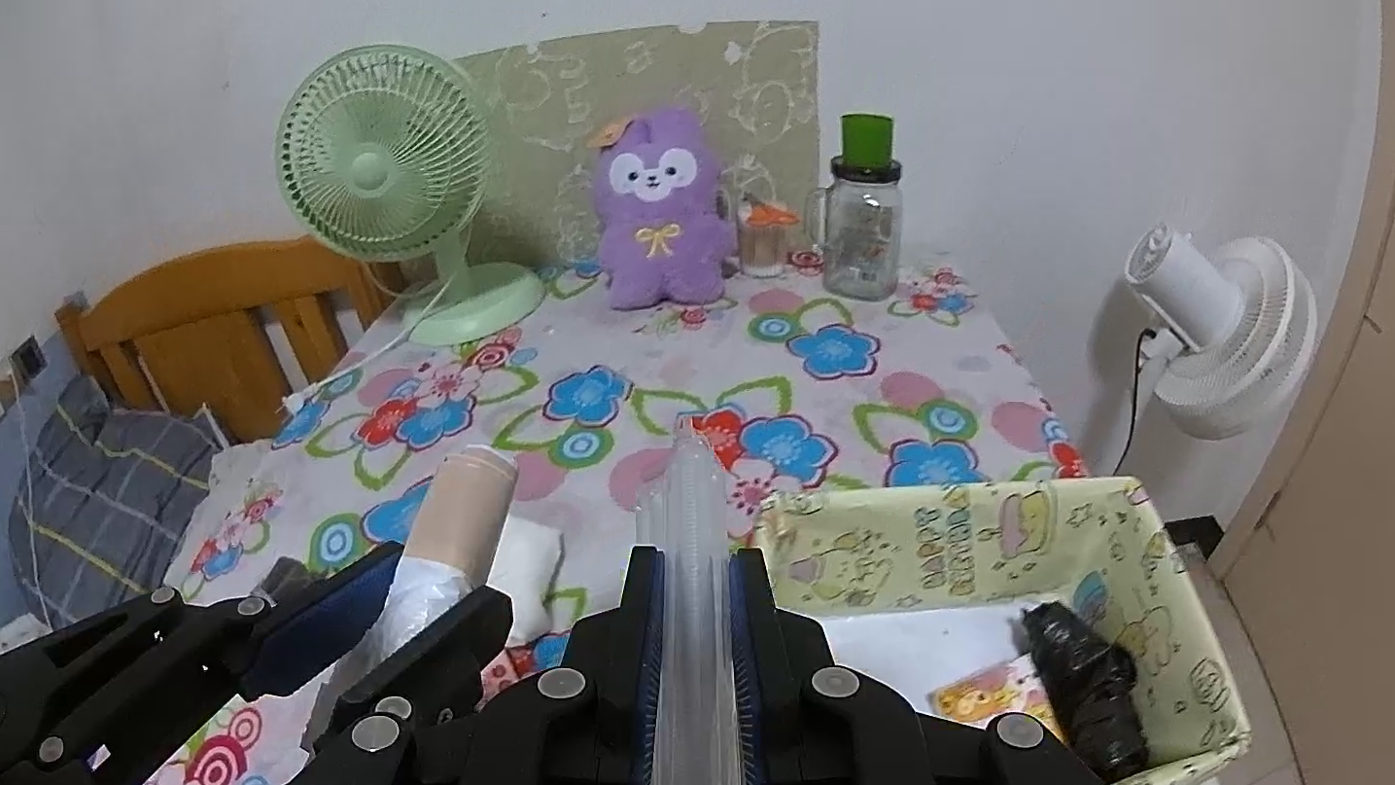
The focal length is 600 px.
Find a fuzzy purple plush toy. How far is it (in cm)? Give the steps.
Pixel: (663, 206)
Endpoints: (599, 215), (717, 203)
Size in the image = √((717 − 599)² + (215 − 203)²) = 119 px
Real size ≈ 12.3 cm
Distance from the camera = focal length × real size / size in the image = 600 × 12.3 / 119 = 62.0 cm
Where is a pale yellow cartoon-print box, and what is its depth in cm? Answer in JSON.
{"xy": [971, 539], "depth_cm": 25.8}
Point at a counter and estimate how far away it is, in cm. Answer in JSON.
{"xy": [698, 373], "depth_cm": 51.3}
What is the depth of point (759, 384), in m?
0.49
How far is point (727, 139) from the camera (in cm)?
63.7
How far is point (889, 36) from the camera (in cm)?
54.6
